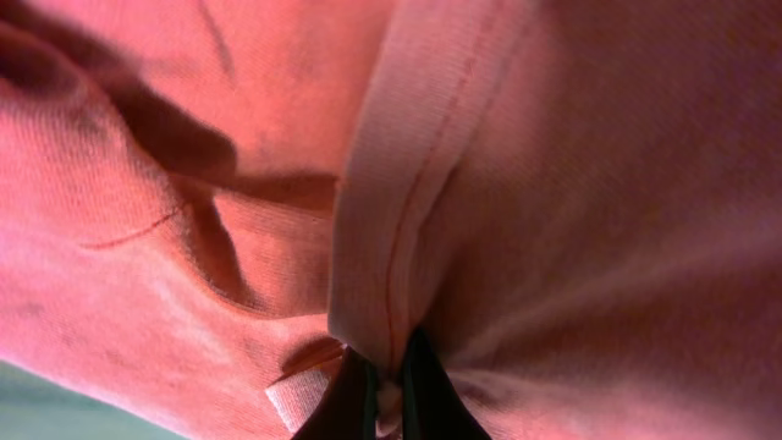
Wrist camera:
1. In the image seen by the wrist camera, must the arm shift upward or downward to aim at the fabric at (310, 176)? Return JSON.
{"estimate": "up"}
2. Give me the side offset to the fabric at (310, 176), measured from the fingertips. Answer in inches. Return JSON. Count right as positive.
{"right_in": -0.7}
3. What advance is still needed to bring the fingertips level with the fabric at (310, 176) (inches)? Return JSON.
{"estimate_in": 0.4}
